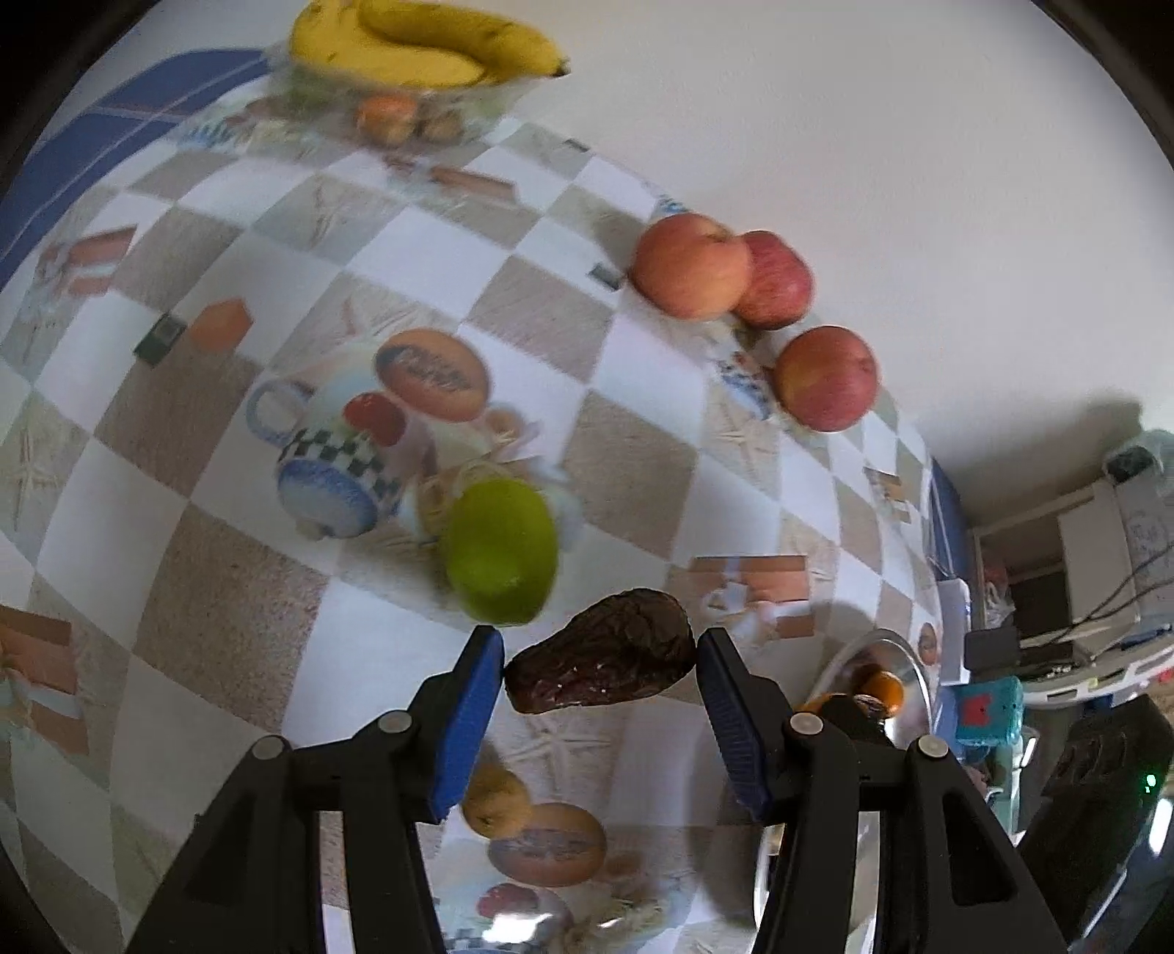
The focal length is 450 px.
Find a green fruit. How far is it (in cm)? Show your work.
Position in the image: (499, 544)
Opposite edges: (442, 552), (558, 552)
Apparent size = 558 - 442 = 116 px
True size ≈ 3.7 cm
Distance from the camera = focal length · true size / apparent size = 450 · 3.7 / 116 = 14.4 cm
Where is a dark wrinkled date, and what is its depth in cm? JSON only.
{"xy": [625, 647], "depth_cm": 11.3}
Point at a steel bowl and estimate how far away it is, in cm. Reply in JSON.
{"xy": [882, 647], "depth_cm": 25.0}
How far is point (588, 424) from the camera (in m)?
0.204
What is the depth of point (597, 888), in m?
0.147
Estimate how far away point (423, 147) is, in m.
0.208
